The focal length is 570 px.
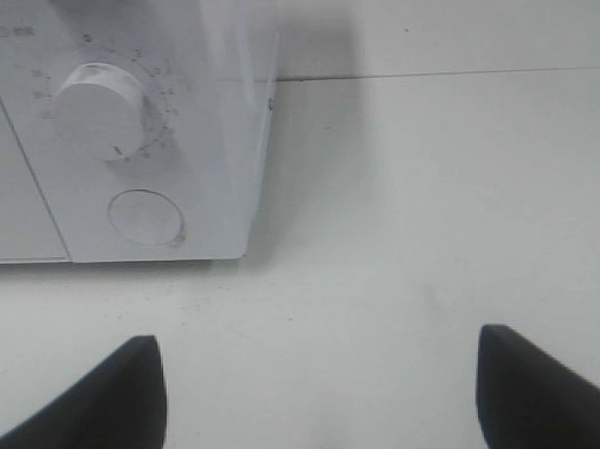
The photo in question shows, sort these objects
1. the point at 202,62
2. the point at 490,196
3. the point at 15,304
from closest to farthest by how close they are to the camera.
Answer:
1. the point at 202,62
2. the point at 15,304
3. the point at 490,196

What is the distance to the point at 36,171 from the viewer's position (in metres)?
0.27

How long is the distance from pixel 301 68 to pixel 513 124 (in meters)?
0.18

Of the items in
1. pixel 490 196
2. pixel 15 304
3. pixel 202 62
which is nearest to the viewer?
pixel 202 62

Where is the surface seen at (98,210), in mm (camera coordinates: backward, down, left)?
(-276, -7, 96)

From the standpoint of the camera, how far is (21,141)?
256 millimetres

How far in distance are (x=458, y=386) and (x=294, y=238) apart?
12.3 cm

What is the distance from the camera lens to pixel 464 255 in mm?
324

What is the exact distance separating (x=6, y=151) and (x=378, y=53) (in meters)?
0.36

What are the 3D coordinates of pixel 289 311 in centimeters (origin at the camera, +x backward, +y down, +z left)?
(-29.0, 4.4, 0.5)

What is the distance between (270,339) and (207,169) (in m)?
0.09

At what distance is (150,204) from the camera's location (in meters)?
0.27

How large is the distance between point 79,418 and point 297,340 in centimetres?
19.6

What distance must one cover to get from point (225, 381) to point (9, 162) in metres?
0.14

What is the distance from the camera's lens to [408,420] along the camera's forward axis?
0.24 m

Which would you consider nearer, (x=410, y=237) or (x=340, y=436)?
(x=340, y=436)

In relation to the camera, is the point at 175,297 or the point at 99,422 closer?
the point at 99,422

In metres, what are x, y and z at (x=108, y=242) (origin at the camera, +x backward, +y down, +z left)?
(-0.289, 0.009, 0.095)

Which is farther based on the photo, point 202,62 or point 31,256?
point 31,256

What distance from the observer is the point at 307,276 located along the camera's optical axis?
309 millimetres

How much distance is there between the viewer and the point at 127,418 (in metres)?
0.10

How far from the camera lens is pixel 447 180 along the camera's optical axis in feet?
1.25

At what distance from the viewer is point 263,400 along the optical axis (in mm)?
250
